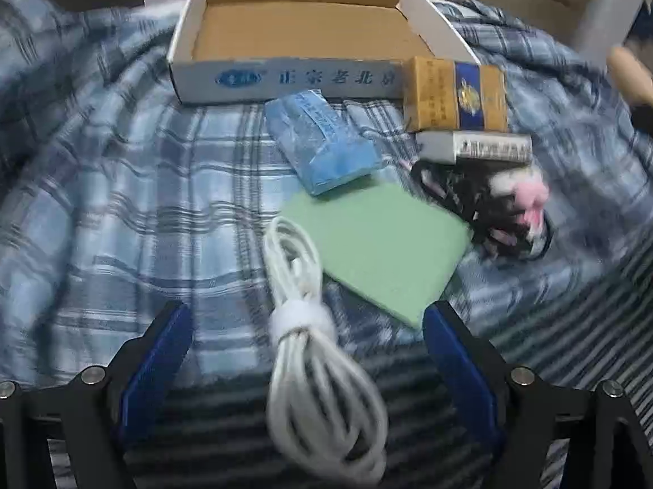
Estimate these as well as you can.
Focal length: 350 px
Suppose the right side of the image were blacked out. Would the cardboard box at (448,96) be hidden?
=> Yes.
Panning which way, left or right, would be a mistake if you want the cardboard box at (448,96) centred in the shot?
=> Left.
